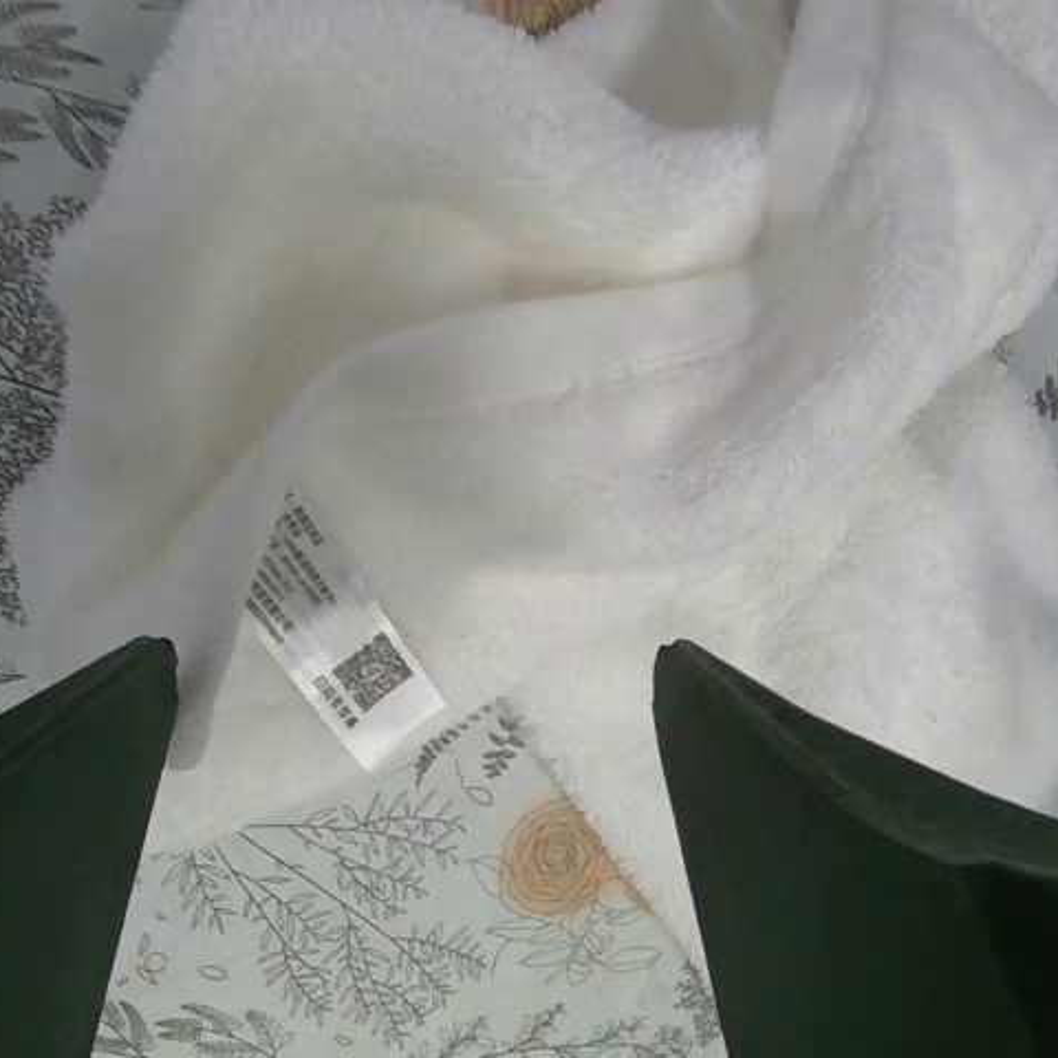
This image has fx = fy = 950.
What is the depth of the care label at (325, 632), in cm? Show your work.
Real size ≈ 2.4 cm
Endpoints: (279, 664), (374, 599)
Size in the image = √((374 − 279)² + (664 − 599)²) = 115 px
Depth = focal length × real size / size in the image = 950 × 2.4 / 115 = 19.8 cm
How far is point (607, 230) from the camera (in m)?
0.184
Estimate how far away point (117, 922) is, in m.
0.126
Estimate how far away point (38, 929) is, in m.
0.099
